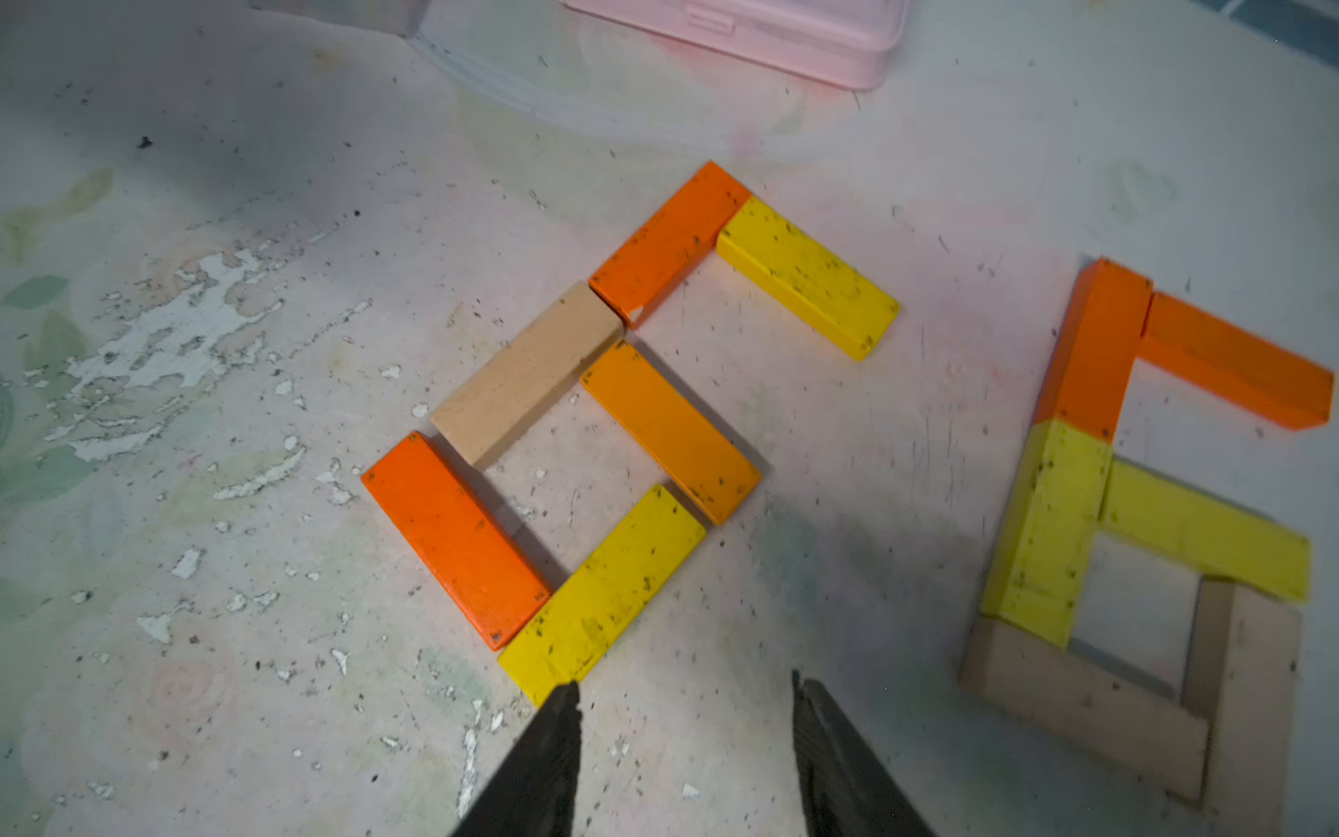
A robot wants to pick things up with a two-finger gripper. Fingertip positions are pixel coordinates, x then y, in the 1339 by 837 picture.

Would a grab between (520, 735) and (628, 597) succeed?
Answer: No

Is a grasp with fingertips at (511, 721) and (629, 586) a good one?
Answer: No

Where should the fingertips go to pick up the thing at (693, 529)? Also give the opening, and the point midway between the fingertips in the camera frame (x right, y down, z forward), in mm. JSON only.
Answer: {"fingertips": [[437, 614], [531, 517]], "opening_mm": 52, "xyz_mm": [-81, 52, 201]}

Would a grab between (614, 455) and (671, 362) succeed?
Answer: Yes

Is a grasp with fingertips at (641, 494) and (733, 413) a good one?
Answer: No

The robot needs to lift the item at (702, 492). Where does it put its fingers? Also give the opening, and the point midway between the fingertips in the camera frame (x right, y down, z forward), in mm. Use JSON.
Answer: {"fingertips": [[626, 464], [706, 402]], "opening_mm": 46, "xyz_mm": [-4, 0, 218]}

